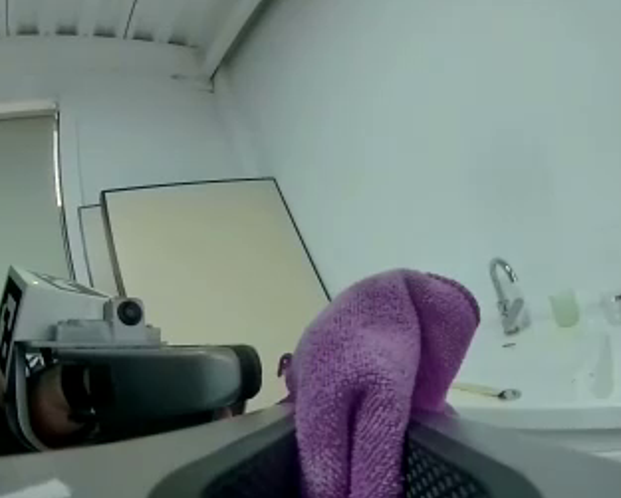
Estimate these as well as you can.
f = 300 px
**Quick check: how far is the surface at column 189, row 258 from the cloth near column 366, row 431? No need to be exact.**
133 centimeters

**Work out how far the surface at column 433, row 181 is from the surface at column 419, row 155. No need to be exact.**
11 centimeters

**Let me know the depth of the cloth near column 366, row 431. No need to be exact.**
8 centimeters

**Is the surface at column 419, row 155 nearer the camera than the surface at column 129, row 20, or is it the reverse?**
the surface at column 419, row 155

